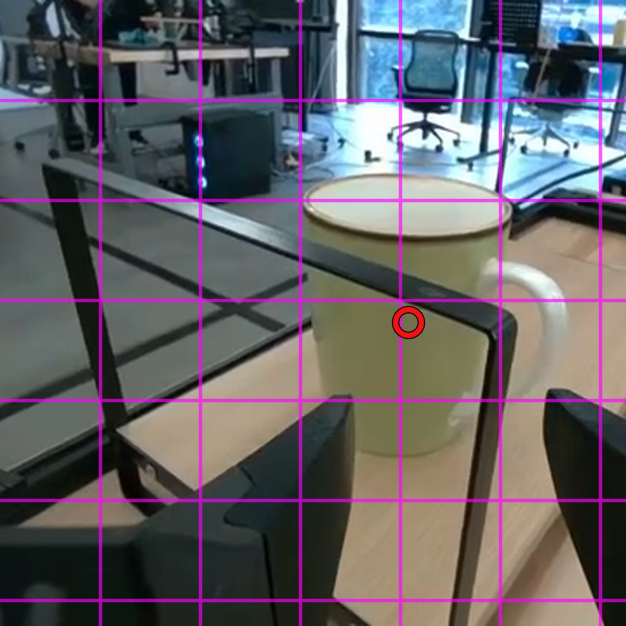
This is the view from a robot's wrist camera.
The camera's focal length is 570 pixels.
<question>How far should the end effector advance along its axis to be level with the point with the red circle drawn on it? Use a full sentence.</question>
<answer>Along where the gripper points, the separation between its tips and the point with the red circle drawn on it is 0.130 m.</answer>
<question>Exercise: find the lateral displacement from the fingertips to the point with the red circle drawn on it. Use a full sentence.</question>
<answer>Lining my fingers up with the point with the red circle drawn on it takes a sideways move of 0.005 m to the left.</answer>
